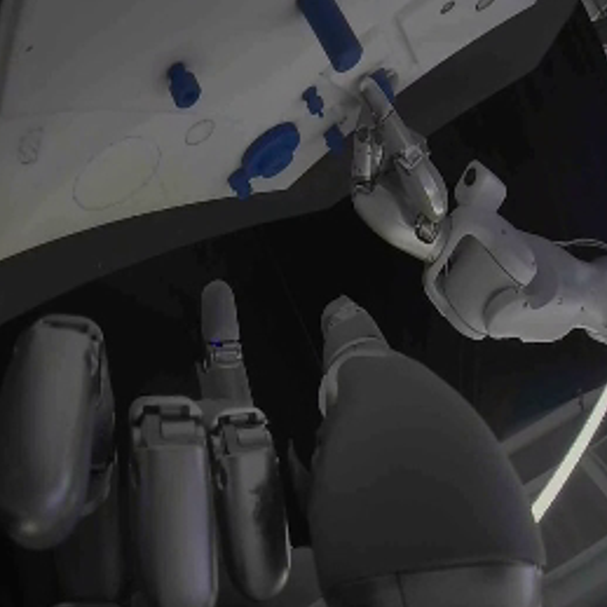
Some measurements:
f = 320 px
<question>As seen in the photo, which lies farther from the camera: point [350, 94] or point [437, 73]?</question>
<answer>Point [437, 73]</answer>
<question>I want to know how far point [366, 99] is from the camera.</question>
<answer>271 millimeters</answer>
<question>Not the pixel distance, the real one: how far is point [26, 251] from point [350, 94]?</question>
<answer>294 millimeters</answer>
<question>Can you tell how far point [165, 104] is from the camera?</question>
<answer>143 millimeters</answer>
